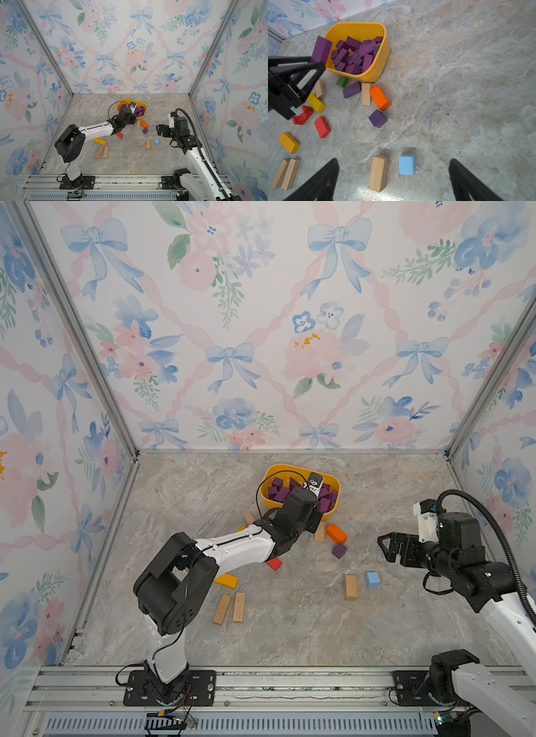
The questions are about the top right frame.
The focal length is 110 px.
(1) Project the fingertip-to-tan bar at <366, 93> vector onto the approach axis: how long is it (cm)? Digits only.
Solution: 25.6
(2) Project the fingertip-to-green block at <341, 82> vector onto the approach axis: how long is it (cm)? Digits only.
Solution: 31.3
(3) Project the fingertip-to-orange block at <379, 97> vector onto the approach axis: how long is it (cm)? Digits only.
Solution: 21.9
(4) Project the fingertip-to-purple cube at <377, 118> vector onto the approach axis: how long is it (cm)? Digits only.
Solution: 18.4
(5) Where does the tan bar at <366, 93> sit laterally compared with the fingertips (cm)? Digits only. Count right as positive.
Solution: -9.5
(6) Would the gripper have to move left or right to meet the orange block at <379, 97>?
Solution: left
